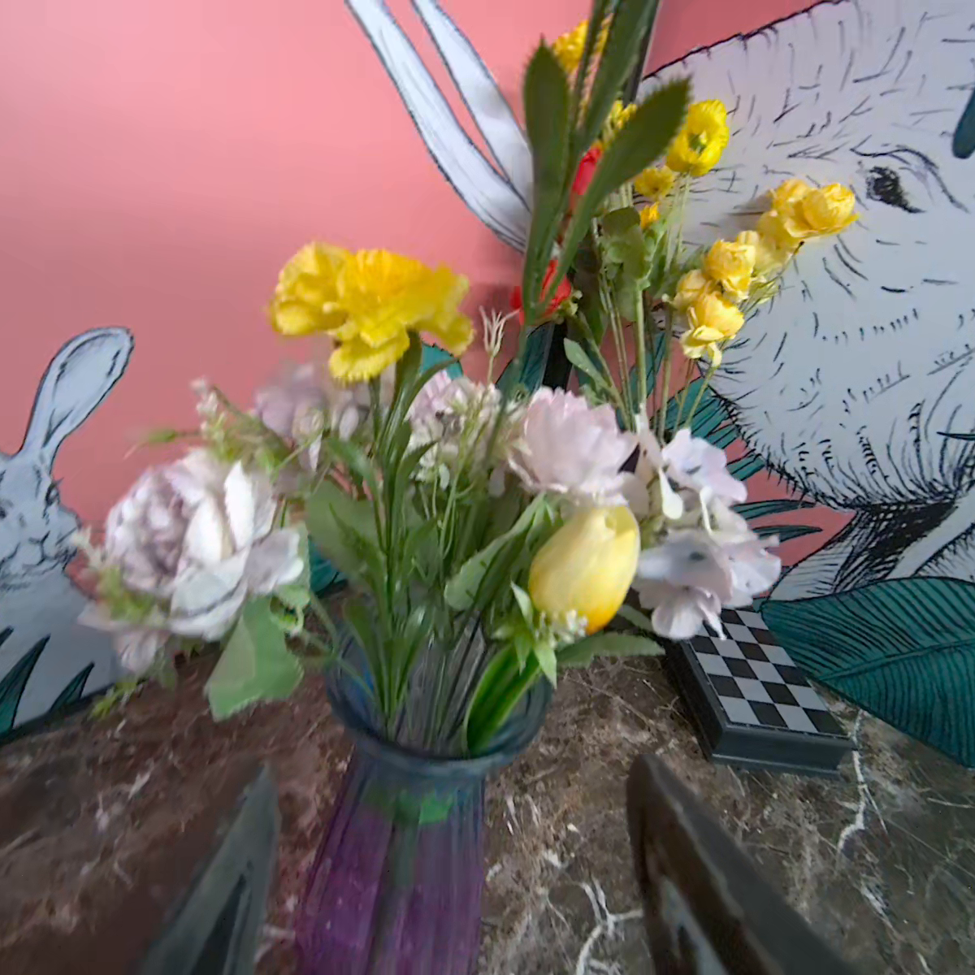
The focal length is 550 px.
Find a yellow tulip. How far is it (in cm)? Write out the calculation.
Position in the image: (584, 574)
Opposite edges: (541, 547), (632, 579)
Size in pixels = sqrt((632 - 541)^2 + (579 - 547)^2) = 96 px
Real size: about 3.2 cm
Distance from the camera = focal length * real size / size in pixels = 550 * 3.2 / 96 = 18.3 cm
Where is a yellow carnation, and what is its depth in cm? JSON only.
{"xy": [369, 306], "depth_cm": 17.2}
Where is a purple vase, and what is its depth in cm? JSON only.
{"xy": [397, 851], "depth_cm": 24.8}
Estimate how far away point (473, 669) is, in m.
0.234
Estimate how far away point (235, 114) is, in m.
0.414
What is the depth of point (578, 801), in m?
0.443
